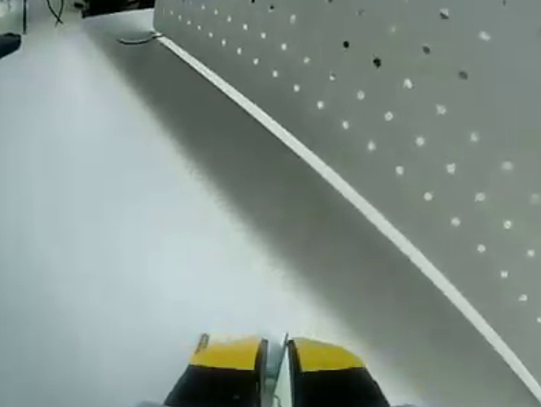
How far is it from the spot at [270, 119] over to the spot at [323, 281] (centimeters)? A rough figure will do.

15 centimeters

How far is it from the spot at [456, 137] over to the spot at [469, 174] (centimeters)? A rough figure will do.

2 centimeters

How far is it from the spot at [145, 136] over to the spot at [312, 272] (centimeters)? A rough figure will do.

16 centimeters

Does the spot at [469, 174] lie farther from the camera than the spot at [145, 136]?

No

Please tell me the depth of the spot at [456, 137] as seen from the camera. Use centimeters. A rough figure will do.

14 centimeters

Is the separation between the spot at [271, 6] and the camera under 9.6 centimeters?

No

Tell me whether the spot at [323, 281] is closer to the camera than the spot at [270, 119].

Yes

